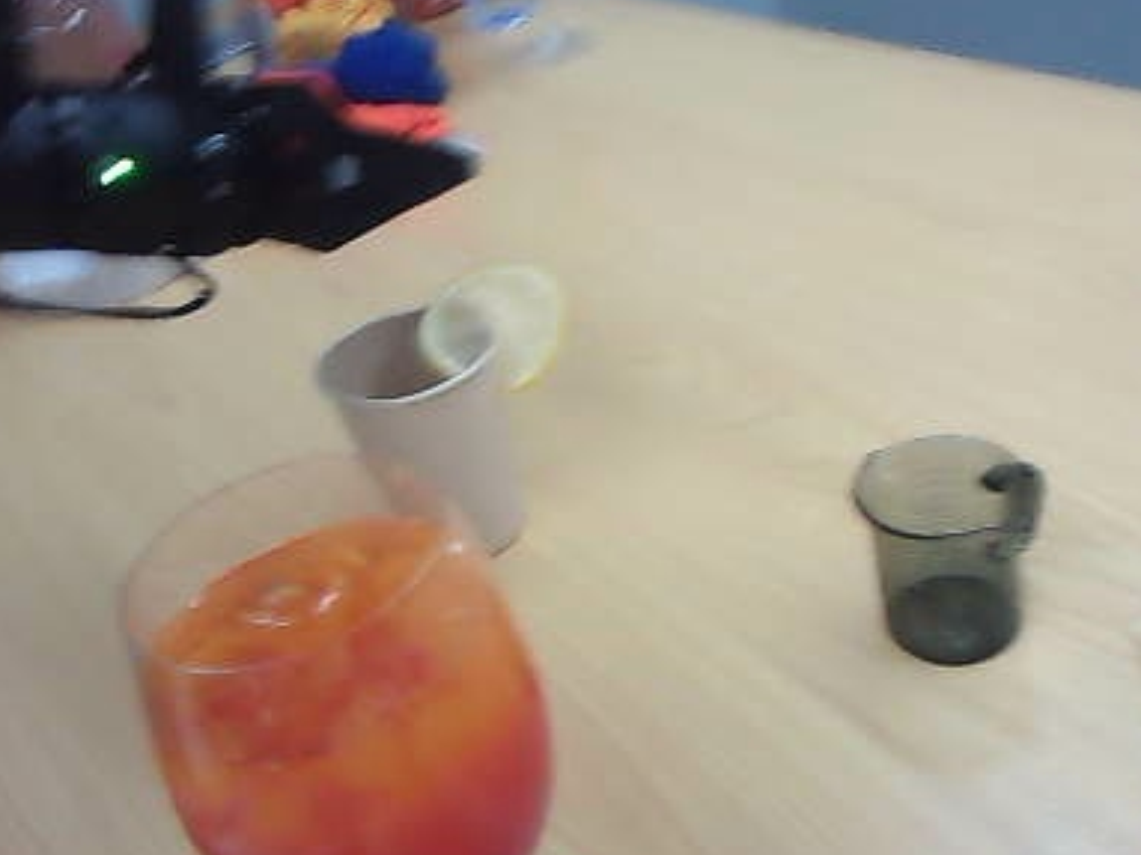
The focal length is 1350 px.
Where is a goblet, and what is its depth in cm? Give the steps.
Position in the image: (344, 719)
Edge pixels: (163, 771), (528, 650)
Span in pixels = sqrt((528 - 163)^2 + (771 - 650)^2) = 385 px
True span ≈ 7.2 cm
Depth = focal length * true span / span in pixels = 1350 * 7.2 / 385 = 25.2 cm
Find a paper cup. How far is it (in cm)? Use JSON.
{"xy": [430, 430], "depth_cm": 52.0}
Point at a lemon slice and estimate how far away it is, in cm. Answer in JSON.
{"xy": [493, 320], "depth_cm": 54.6}
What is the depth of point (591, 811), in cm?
45.0
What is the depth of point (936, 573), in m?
0.45
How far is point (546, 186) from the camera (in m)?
0.89
